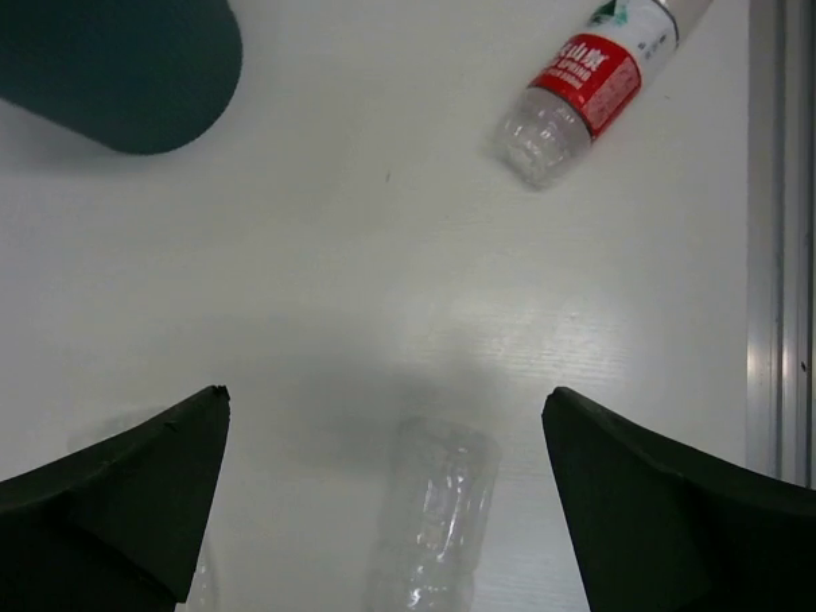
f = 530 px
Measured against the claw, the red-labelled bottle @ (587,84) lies right.
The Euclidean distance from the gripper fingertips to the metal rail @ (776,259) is 39 centimeters.
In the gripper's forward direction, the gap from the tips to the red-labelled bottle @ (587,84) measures 26 centimeters.
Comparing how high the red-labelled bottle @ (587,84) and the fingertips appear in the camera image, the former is higher.
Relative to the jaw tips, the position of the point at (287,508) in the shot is lower.
